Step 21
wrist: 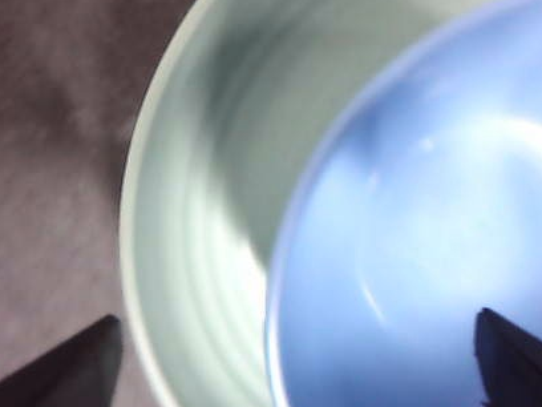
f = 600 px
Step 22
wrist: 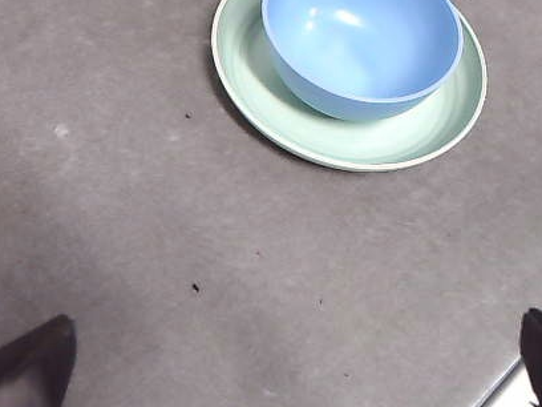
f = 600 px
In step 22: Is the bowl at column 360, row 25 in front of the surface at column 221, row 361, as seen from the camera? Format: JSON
{"value": false}
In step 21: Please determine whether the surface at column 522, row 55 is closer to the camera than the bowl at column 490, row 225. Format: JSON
{"value": true}
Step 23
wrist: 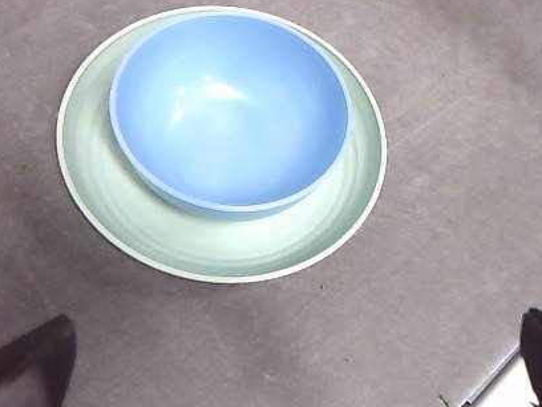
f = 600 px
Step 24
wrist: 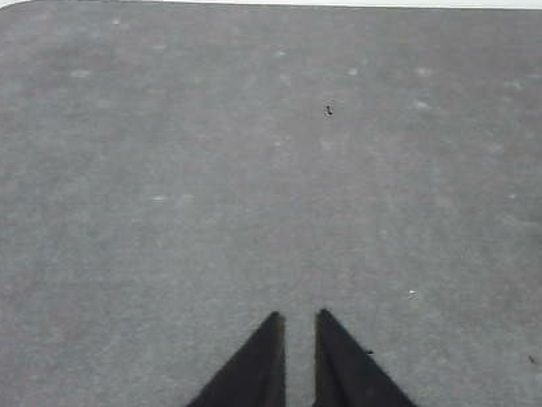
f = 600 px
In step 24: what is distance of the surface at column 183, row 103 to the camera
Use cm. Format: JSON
{"value_cm": 48}
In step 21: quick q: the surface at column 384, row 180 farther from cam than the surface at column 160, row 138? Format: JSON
{"value": true}
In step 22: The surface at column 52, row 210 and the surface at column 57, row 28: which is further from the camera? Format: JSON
{"value": "surface at column 57, row 28"}
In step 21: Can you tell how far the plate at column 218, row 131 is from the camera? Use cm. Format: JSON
{"value_cm": 16}
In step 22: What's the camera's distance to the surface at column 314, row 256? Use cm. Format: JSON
{"value_cm": 37}
